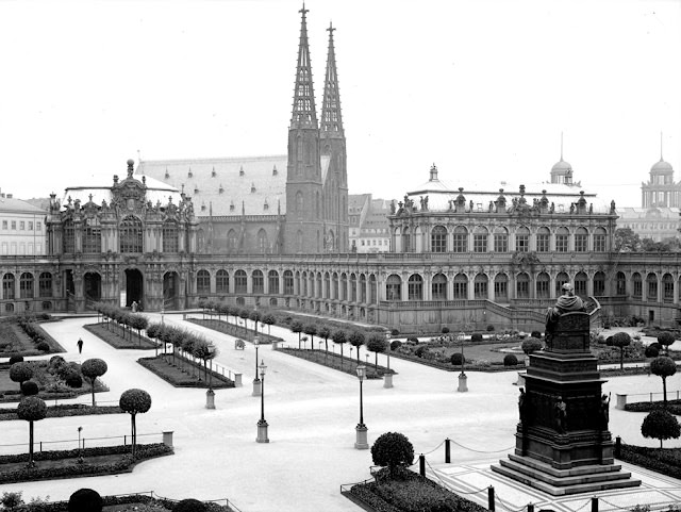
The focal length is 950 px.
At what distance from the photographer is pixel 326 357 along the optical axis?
71875mm

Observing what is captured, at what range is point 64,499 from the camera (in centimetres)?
3378

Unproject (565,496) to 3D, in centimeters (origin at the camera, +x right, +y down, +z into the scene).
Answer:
(783, 837, 3291)

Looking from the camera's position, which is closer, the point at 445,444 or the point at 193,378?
the point at 445,444

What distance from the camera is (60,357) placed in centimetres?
6638

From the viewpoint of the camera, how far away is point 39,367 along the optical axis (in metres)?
66.2

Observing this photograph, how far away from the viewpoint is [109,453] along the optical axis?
133 ft

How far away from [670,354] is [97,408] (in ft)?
142

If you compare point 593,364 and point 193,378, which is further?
point 193,378

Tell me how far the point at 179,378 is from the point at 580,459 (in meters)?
33.7

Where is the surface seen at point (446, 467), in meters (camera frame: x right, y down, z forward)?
(4.18, 8.36, 37.31)

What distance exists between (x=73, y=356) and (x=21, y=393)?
20364 mm

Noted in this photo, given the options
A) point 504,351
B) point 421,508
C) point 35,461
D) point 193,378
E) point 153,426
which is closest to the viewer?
point 421,508

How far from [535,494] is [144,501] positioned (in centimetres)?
1362

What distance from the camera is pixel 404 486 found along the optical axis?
33.4 metres

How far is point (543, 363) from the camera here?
35062 millimetres

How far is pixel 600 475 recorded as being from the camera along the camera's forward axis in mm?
34000

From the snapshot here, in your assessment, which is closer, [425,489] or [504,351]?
[425,489]

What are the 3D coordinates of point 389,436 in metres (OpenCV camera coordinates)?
(1.82, 6.64, 34.69)

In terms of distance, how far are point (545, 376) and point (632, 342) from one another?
47.9 metres

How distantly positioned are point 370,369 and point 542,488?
1225 inches

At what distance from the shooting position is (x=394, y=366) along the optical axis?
6819 centimetres

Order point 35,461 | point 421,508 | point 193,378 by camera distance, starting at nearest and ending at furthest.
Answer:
point 421,508 < point 35,461 < point 193,378
